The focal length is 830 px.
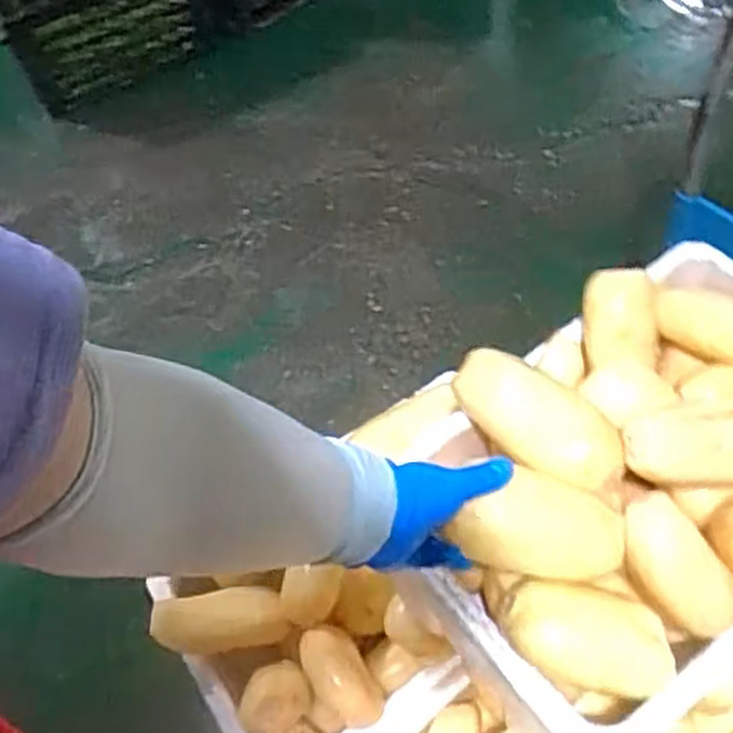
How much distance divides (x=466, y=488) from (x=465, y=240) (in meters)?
1.195

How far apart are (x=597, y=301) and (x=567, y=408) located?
0.455 feet

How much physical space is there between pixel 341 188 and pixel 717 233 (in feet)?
3.351

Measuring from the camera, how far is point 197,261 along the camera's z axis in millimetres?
1803

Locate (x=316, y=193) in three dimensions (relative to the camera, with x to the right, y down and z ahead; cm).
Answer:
(-11.2, -39.2, 185.3)

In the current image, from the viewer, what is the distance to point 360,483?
505 millimetres

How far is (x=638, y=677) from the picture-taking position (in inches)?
24.70

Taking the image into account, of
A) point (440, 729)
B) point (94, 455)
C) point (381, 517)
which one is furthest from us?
point (440, 729)

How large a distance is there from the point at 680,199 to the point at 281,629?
0.691 metres

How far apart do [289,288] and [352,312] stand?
149 millimetres

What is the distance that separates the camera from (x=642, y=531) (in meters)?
0.662

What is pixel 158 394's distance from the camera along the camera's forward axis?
38.9 cm

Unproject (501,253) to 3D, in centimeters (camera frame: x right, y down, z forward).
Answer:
(28.7, -24.2, 173.3)

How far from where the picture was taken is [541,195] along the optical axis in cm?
182.7

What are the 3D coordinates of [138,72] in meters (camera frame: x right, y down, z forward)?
(-0.573, -0.739, 2.052)

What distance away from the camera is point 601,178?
1.917 metres

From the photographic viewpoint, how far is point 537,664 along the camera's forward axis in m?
0.635

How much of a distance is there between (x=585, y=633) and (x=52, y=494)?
1.421 feet

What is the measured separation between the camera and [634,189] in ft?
6.071

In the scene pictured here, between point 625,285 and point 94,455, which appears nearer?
point 94,455

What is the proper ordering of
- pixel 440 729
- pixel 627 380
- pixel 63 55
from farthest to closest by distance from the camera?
1. pixel 63 55
2. pixel 440 729
3. pixel 627 380

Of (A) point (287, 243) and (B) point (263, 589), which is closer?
(B) point (263, 589)

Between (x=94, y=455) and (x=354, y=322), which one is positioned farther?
(x=354, y=322)
